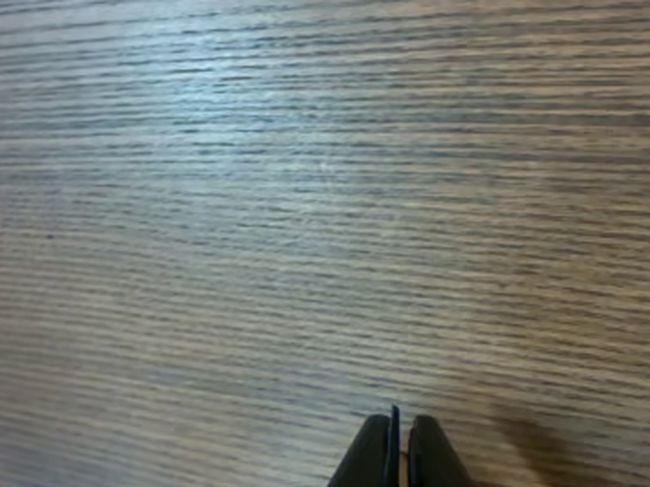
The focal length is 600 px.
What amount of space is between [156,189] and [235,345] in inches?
1.56

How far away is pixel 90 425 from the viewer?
16.3 cm

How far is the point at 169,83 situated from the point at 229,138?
19 millimetres

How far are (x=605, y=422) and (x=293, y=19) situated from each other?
9.8cm

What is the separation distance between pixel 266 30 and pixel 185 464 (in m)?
0.104

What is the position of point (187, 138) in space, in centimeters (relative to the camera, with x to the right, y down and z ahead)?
(-3.0, -2.3, 13.5)

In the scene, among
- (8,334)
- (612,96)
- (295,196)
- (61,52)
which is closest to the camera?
(612,96)

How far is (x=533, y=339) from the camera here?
0.109 metres

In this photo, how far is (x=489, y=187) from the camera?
0.354 feet

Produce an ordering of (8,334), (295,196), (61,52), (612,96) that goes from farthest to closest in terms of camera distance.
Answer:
(8,334) → (61,52) → (295,196) → (612,96)

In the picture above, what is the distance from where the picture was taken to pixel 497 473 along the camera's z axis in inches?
4.59

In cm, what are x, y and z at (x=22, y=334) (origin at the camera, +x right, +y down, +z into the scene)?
(-7.9, 2.4, 16.8)

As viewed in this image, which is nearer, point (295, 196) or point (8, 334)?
point (295, 196)

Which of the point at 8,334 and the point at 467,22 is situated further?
the point at 8,334

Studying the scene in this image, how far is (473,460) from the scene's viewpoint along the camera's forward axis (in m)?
0.118

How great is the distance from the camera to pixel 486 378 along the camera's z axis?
0.114 m

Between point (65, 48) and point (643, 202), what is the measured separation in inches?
5.17

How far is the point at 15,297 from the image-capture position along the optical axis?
0.167 metres

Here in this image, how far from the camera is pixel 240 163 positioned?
0.130 metres

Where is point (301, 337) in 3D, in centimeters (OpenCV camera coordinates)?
(-0.5, 2.0, 13.1)

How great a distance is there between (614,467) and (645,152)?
59mm

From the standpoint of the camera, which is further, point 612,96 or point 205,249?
point 205,249

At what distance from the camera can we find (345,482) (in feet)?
0.231
